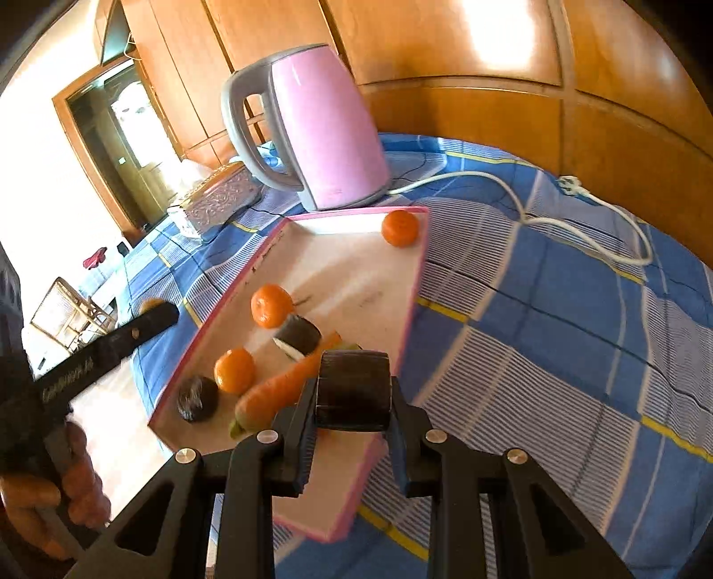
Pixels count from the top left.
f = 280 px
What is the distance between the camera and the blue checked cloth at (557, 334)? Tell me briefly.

Roughly 6.9 in.

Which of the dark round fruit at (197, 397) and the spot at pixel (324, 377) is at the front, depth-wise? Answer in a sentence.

I'd say the spot at pixel (324, 377).

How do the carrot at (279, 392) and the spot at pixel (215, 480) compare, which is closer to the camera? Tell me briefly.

Looks like the spot at pixel (215, 480).

